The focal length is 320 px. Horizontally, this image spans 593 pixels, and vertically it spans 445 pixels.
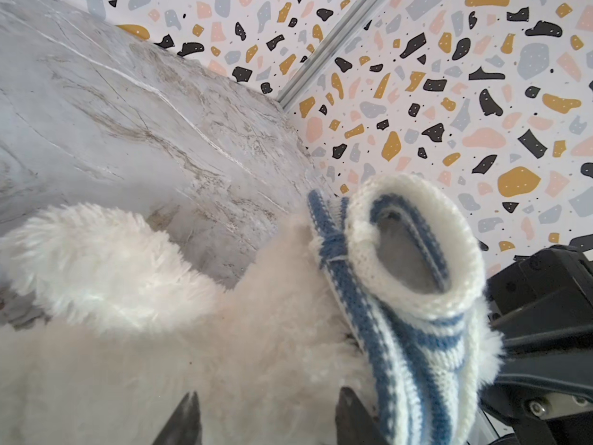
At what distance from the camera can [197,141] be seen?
1.491 feet

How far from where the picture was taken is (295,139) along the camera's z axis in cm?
76.6

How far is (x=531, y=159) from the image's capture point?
26.42 inches

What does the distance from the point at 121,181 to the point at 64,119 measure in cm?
7.8

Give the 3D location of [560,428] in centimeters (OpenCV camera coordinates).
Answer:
(13.3, 9.7, 17.2)

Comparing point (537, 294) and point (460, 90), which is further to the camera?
point (460, 90)

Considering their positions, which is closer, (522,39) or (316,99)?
(522,39)

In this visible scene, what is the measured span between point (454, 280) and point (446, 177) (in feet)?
2.32

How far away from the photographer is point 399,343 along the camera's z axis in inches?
3.77

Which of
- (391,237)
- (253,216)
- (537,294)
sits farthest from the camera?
(253,216)

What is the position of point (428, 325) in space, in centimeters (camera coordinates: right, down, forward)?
(3.6, 2.7, 9.2)

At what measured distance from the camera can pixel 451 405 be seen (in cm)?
10.0

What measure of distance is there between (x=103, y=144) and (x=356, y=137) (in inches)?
24.22

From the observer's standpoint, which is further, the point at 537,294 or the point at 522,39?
the point at 522,39

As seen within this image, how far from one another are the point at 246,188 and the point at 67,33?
0.948ft

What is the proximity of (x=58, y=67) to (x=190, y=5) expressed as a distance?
0.30 metres

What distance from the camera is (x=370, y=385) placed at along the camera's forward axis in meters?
0.10

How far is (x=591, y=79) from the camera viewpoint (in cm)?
63.1

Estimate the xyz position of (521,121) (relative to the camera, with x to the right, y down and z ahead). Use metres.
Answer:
(0.438, -0.185, 0.675)

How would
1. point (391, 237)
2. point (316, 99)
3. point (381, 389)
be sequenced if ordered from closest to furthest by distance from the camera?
1. point (381, 389)
2. point (391, 237)
3. point (316, 99)

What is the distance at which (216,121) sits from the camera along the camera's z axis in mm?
526

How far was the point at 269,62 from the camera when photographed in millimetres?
753

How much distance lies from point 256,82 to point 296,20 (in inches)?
6.04
